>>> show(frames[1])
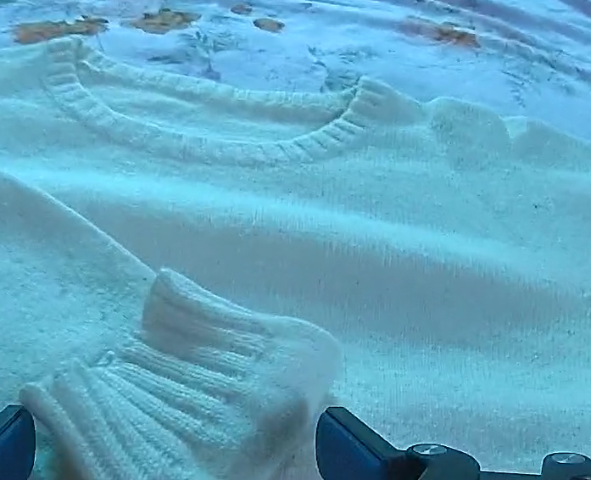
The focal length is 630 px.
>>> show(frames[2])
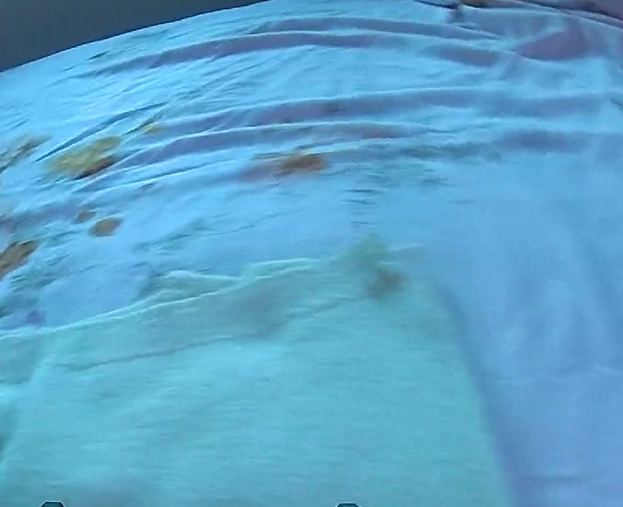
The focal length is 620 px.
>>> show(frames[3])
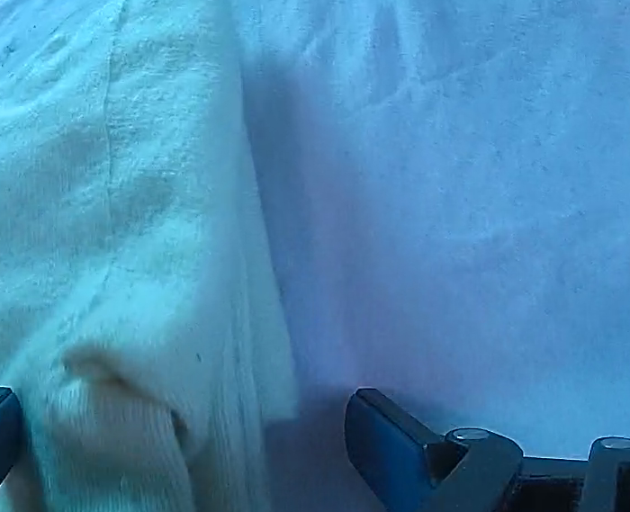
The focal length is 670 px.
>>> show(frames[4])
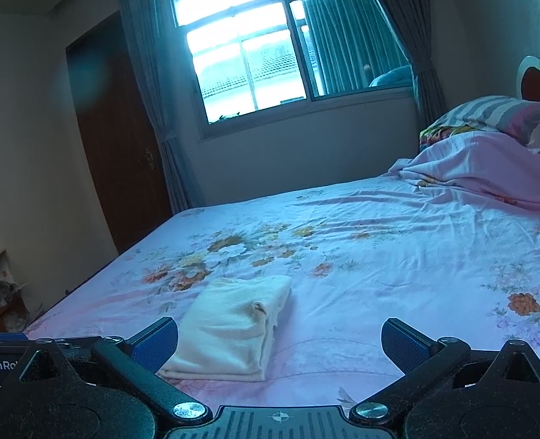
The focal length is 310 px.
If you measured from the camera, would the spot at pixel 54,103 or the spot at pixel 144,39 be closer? spot at pixel 144,39
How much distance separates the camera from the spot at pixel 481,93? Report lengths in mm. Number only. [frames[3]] 184
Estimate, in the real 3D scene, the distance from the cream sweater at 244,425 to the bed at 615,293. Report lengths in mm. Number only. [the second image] 179
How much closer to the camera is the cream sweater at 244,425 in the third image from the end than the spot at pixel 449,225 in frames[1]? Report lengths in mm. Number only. 42
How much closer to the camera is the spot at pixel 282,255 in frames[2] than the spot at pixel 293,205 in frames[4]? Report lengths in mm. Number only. 966
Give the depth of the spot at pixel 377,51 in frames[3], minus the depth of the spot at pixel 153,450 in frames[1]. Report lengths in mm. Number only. 70
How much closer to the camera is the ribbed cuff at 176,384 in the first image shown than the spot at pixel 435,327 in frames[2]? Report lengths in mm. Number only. 104
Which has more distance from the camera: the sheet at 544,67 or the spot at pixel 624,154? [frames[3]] sheet at 544,67
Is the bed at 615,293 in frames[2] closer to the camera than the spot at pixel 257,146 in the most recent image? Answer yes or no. Yes.
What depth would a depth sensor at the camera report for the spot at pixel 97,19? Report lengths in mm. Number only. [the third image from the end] 1608
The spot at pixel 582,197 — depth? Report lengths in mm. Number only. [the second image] 331
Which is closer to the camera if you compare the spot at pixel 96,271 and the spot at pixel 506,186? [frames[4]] spot at pixel 506,186
